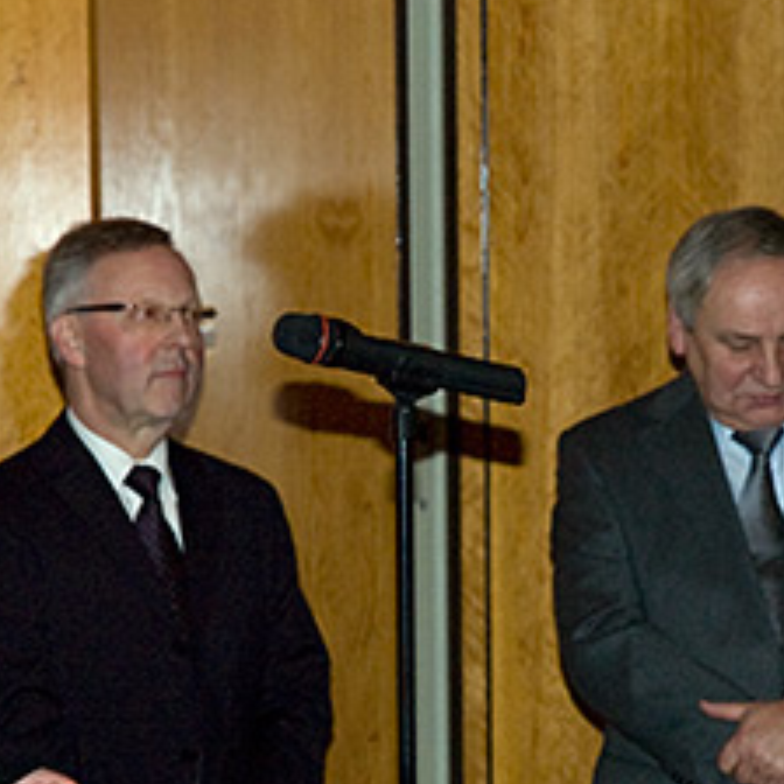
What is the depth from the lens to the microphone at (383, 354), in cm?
280.9
